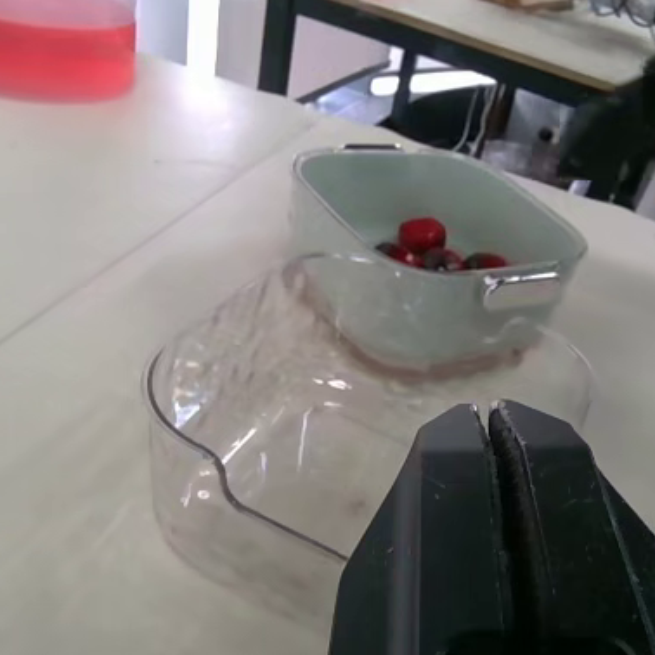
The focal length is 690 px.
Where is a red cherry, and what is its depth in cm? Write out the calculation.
Pixel: (418, 234)
Opposite edges: (399, 235), (446, 235)
Size in the image = 446 - 399 = 47 px
Real size ~ 2.9 cm
Distance from the camera = focal length * real size / size in the image = 690 * 2.9 / 47 = 42.6 cm
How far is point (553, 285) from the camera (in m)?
0.337
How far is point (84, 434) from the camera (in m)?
0.297
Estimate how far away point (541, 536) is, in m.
0.064
